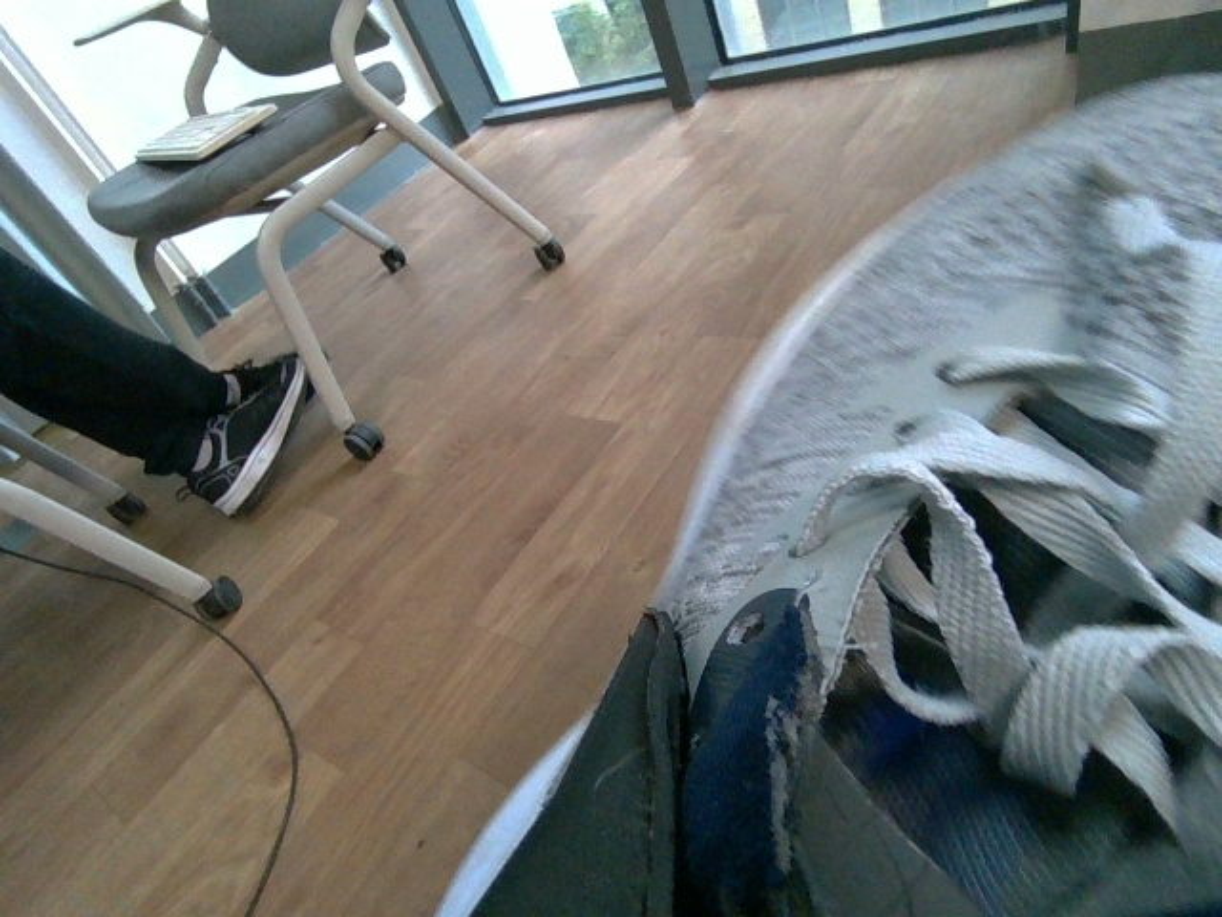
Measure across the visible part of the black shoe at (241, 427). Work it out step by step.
True size ≈ 11.0 cm
Edges: (217, 417), (282, 445)
Size in the image = sqrt((282 - 217)^2 + (445 - 417)^2) = 71 px
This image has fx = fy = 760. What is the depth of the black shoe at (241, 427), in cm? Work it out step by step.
Distance from the camera = focal length * true size / size in the image = 760 * 11.0 / 71 = 117.7 cm
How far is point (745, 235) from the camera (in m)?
1.262
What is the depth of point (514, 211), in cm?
133.8
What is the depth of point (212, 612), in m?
1.034
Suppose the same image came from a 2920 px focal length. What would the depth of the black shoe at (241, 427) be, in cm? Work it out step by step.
Distance from the camera = focal length * true size / size in the image = 2920 * 11.0 / 71 = 452.4 cm
